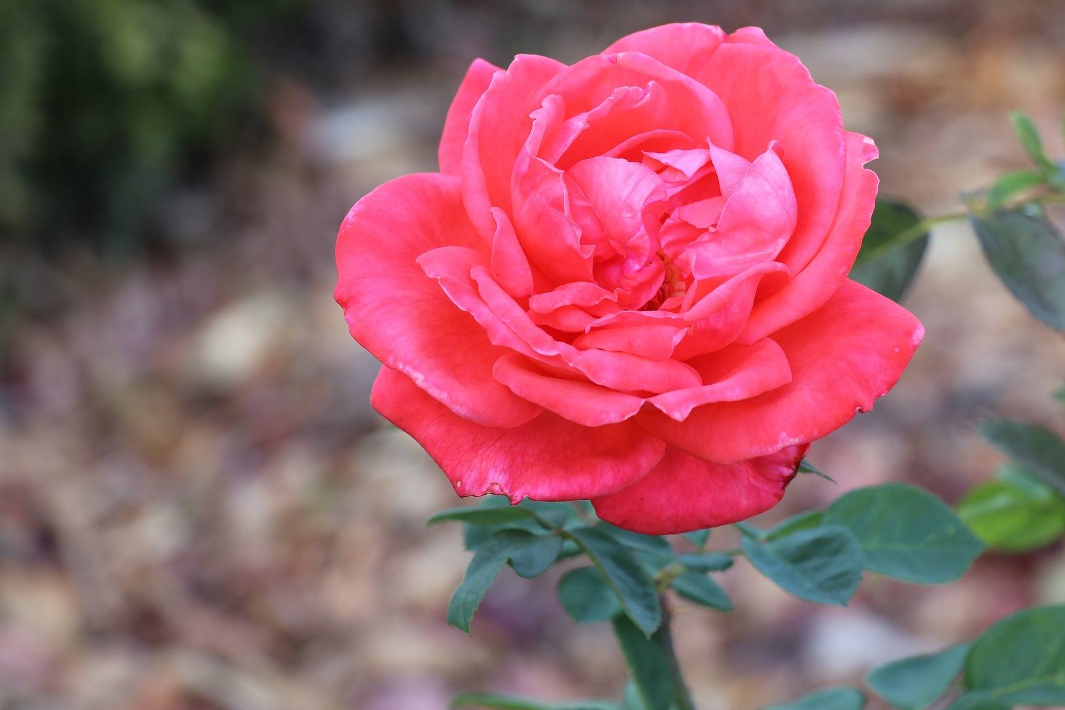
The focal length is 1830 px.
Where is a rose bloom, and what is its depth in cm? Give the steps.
Pixel: (627, 279)
Endpoints: (356, 335), (863, 234)
Size in pixels = √((863 − 356)² + (335 − 234)²) = 517 px
Physical size ≈ 8.5 cm
Depth = focal length × physical size / size in pixels = 1830 × 8.5 / 517 = 30.1 cm
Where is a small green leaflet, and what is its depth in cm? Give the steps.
Pixel: (906, 533)
Endpoints: (833, 502), (973, 561)
Size in pixels = √((973 − 833)² + (561 − 502)²) = 152 px
Physical size ≈ 2.9 cm
Depth = focal length × physical size / size in pixels = 1830 × 2.9 / 152 = 34.9 cm
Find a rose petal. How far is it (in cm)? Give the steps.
Pixel: (519, 447)
Endpoints: (371, 402), (644, 473)
Size in pixels = √((644 − 371)² + (473 − 402)²) = 282 px
Physical size ≈ 4.5 cm
Depth = focal length × physical size / size in pixels = 1830 × 4.5 / 282 = 29.2 cm
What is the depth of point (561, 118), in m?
0.312
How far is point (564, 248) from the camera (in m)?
0.305
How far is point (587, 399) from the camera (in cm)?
28.6
